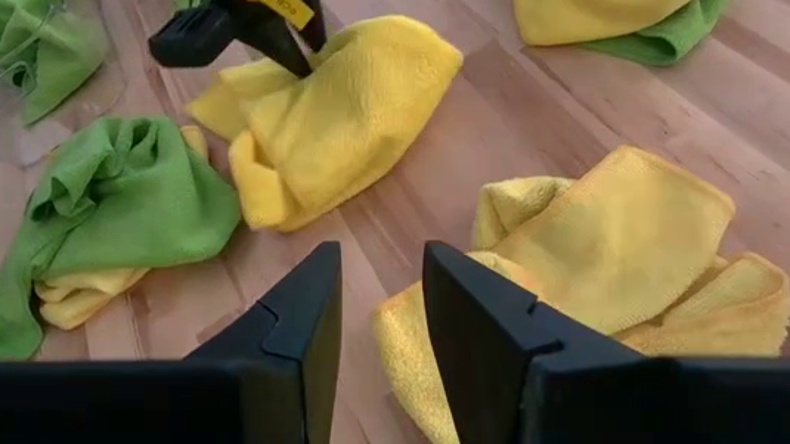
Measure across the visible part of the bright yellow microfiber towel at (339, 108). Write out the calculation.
Physical size: about 17.2 cm
Edges: (231, 165), (455, 48)
Size in pixels = sqrt((455 - 231)^2 + (165 - 48)^2) = 253 px
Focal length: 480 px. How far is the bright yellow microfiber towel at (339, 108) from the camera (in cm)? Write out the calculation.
Distance from the camera = focal length * physical size / size in pixels = 480 * 17.2 / 253 = 32.6 cm
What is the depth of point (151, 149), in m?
0.392
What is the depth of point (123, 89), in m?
0.503
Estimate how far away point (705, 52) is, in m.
0.305
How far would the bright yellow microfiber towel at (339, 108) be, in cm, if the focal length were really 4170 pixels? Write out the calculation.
Distance from the camera = focal length * physical size / size in pixels = 4170 * 17.2 / 253 = 283.5 cm
